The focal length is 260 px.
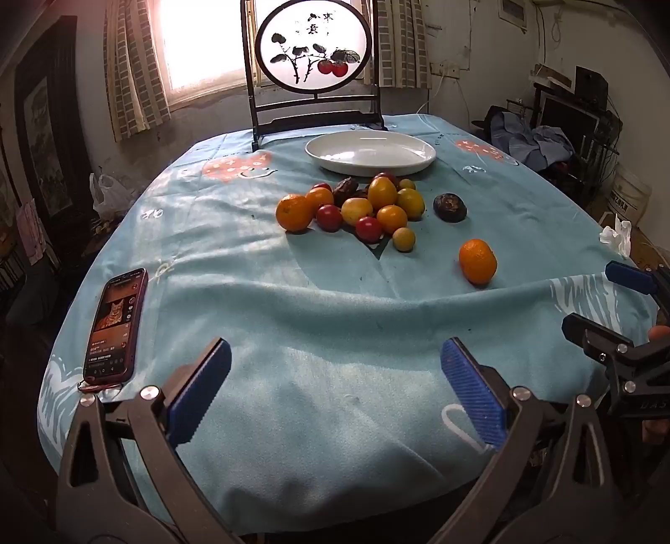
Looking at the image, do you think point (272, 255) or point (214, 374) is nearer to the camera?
point (214, 374)

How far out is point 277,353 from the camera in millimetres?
188

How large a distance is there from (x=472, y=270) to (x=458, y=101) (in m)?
1.457

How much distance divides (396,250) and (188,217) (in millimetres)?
314

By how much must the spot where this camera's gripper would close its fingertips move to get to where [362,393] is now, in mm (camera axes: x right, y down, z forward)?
(18, 51, 25)

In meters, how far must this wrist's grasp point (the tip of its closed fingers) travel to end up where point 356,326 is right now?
0.068

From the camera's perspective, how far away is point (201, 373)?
79 millimetres

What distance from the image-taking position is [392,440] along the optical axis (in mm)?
126

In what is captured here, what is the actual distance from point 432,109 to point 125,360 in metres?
1.567

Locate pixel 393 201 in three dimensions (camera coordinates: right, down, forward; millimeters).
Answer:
(72, -79, 306)

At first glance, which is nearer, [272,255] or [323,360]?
[323,360]

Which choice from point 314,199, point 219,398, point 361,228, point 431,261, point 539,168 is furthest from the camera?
point 539,168

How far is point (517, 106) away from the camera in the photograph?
104.4 centimetres

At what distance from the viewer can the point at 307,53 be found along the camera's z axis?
498 mm

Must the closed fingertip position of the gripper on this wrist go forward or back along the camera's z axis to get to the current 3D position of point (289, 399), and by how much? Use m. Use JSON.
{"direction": "forward", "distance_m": 0.025}

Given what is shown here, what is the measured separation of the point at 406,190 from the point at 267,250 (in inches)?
7.44

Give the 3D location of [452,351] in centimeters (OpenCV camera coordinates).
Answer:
(5.1, 3.7, 9.9)

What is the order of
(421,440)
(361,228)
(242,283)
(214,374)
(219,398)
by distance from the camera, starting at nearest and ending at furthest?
(214,374) → (421,440) → (219,398) → (242,283) → (361,228)

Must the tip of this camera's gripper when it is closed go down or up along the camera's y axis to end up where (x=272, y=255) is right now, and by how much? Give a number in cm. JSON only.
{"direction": "up", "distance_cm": 4.5}

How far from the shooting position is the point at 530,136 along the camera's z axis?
91.4 centimetres

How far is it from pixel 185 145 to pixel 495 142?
160.4 cm

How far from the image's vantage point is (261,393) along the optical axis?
0.159 m

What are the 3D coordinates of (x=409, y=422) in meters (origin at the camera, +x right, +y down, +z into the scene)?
(0.046, 0.098, 0.134)

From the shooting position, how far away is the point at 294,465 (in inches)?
4.68

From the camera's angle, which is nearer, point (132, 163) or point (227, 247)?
point (227, 247)

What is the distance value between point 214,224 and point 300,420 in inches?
11.36

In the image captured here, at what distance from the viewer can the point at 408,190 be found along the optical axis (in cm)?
31.3
